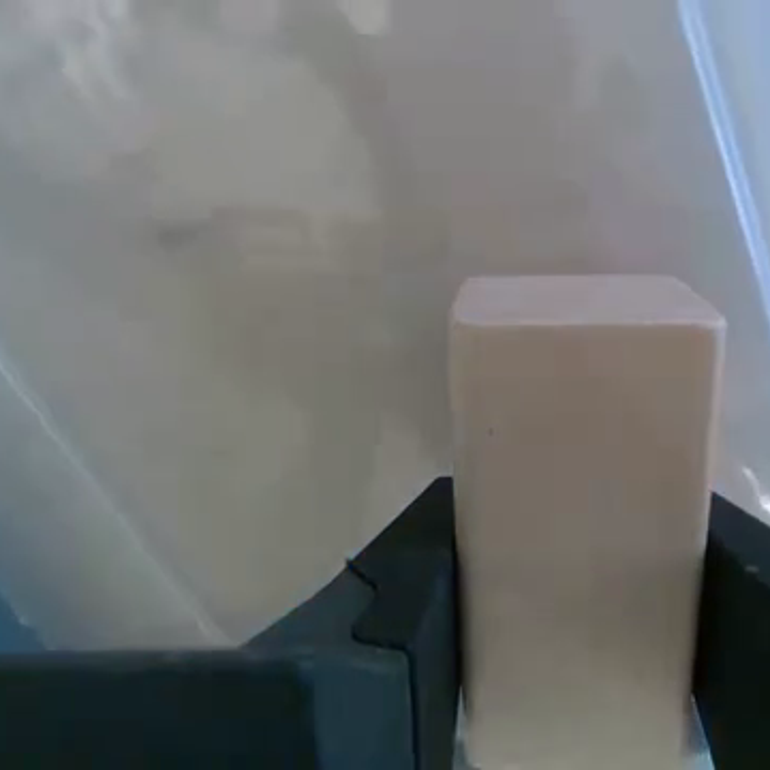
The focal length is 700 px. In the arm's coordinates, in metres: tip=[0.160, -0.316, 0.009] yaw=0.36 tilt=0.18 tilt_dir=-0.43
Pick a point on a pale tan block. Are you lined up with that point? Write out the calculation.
Pale tan block: at (582, 493)
Going straight down, the gripper lands at: (556, 513)
Gap right in the image ≈ -0.003 m
Gap up in the image ≈ 0.024 m
Image right, in the arm's axes = (cos(yaw), sin(yaw)) = (cos(0.36), sin(0.36)) = (0.936, 0.352)
Image up, in the arm's axes = (-sin(yaw), cos(yaw)) = (-0.352, 0.936)
Move = gap right · image right + gap up · image up = -0.003 · (0.936, 0.352) + 0.024 · (-0.352, 0.936) = (-0.011, 0.021) m
New position = tip + move = (0.160, -0.316) + (-0.011, 0.021) = (0.149, -0.295) m
Distance to move = √((-0.011)² + 0.021²) = 0.024 m
Lined up (within 0.02 m)? 0.024 ≥ 0.02, so no
